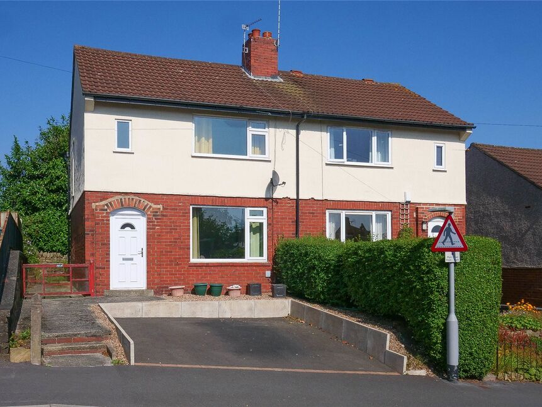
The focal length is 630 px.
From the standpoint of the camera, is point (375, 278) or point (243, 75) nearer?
point (375, 278)

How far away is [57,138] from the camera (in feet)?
110

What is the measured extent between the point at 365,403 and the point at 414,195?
40.1 feet

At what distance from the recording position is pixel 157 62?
20251 mm

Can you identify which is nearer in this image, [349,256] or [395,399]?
[395,399]

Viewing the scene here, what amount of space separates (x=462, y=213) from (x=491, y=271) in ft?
32.1

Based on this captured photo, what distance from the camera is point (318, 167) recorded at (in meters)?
19.2

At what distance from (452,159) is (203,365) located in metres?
13.1

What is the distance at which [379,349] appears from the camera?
38.5 ft

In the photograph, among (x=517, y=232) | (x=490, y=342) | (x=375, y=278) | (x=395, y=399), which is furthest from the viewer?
(x=517, y=232)

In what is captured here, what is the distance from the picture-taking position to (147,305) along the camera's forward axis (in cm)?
1484

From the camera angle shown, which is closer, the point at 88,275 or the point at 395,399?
the point at 395,399

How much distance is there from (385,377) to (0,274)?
7227 mm

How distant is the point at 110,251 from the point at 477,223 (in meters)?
15.8

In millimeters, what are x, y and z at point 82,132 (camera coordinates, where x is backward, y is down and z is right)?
(-18024, -2013, -5367)

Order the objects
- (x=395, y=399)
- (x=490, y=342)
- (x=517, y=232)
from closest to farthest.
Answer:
(x=395, y=399)
(x=490, y=342)
(x=517, y=232)

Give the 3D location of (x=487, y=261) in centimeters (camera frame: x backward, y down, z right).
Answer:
(-1126, 103, 386)

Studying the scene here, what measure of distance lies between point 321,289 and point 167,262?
456 cm

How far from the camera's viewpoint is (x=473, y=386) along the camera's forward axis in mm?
10508

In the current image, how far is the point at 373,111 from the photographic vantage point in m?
20.2

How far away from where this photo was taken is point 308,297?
16058 mm

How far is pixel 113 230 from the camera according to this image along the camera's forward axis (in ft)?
55.5

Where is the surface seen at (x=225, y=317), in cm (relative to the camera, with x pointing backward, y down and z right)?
(-1554, 279, -111)
